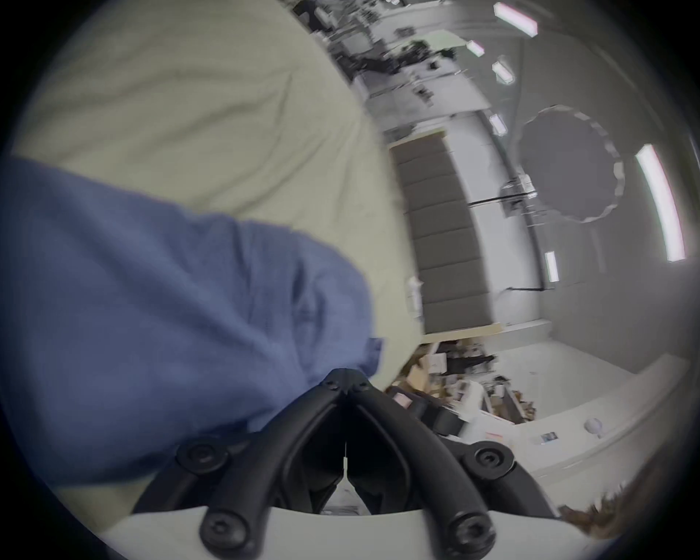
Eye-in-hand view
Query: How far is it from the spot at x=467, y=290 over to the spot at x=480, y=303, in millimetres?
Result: 93 millimetres
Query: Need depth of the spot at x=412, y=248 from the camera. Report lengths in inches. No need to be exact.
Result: 40 inches
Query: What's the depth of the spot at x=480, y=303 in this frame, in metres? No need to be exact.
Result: 0.85 metres
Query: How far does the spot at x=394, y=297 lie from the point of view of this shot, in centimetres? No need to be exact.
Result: 56 centimetres
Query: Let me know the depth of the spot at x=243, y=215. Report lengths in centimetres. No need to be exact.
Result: 15 centimetres
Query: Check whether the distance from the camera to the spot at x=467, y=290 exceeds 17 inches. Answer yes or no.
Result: yes
